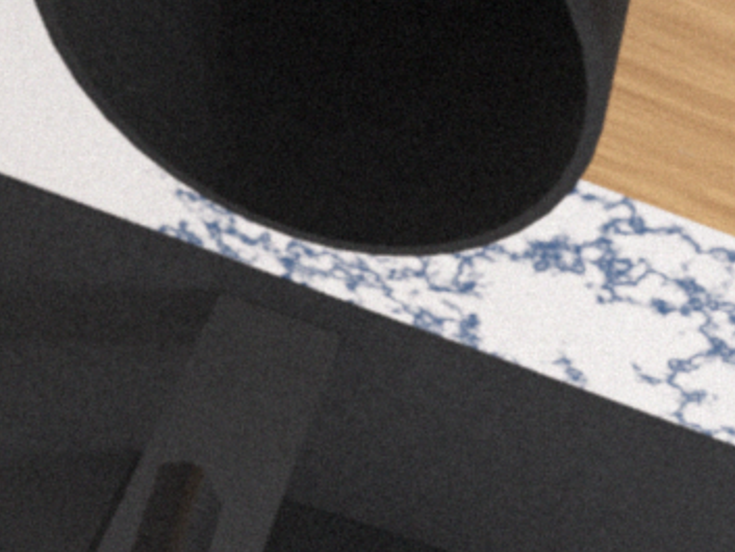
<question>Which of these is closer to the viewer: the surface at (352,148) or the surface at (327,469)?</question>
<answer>surface at (352,148)</answer>
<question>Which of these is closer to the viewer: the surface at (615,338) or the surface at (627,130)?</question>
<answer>surface at (627,130)</answer>
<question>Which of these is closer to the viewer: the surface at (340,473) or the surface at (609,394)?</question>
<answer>surface at (609,394)</answer>
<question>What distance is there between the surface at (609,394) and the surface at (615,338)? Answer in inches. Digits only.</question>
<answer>1.4</answer>
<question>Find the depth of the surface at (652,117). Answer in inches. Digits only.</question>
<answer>10.2</answer>
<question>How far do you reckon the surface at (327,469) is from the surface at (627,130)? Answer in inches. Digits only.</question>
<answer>66.4</answer>
